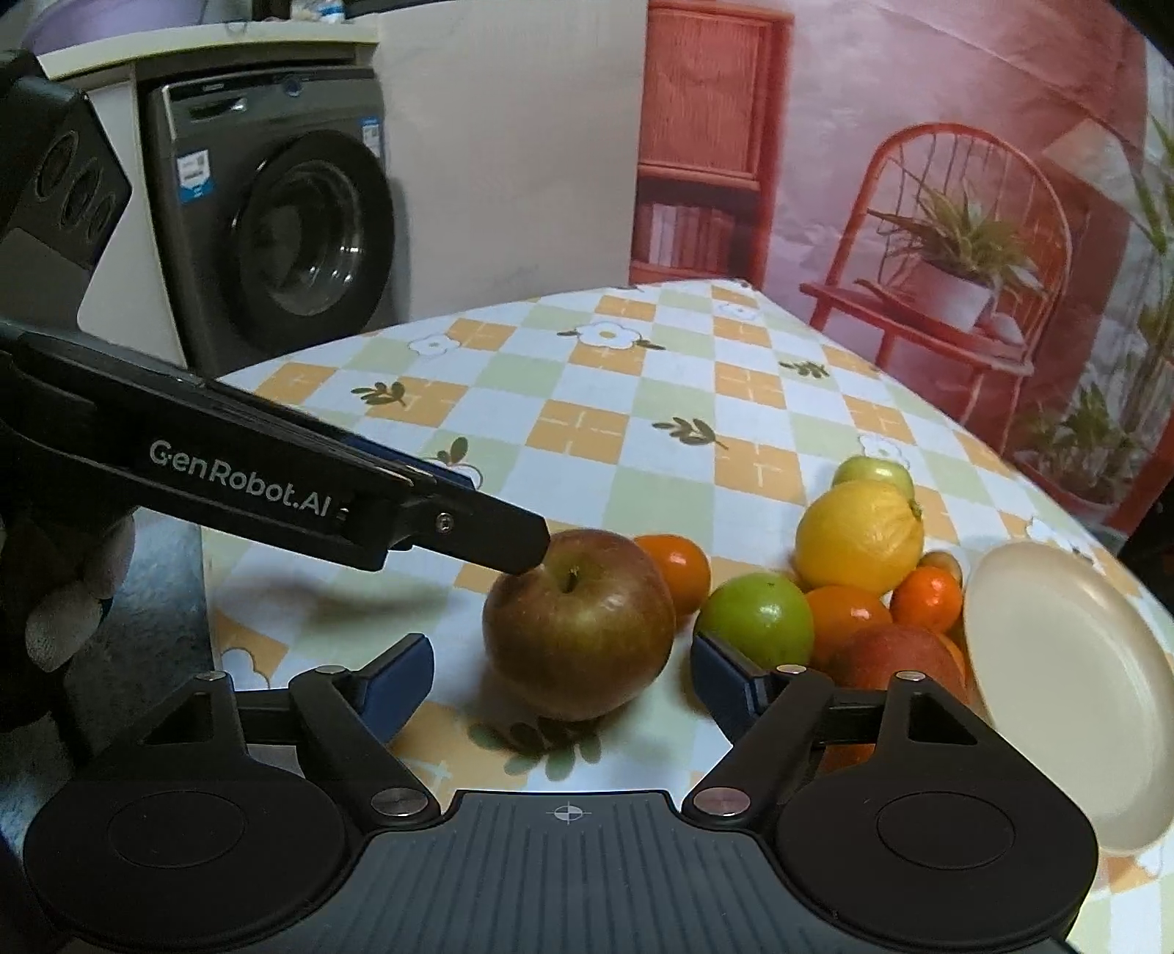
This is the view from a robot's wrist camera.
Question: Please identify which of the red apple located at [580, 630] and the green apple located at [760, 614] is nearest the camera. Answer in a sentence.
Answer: Checking the red apple located at [580, 630] against the green apple located at [760, 614], the one with less depth is the red apple.

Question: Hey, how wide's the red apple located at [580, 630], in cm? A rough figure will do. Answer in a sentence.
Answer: A gripper closing on the red apple located at [580, 630] needs an opening of about 6 centimeters.

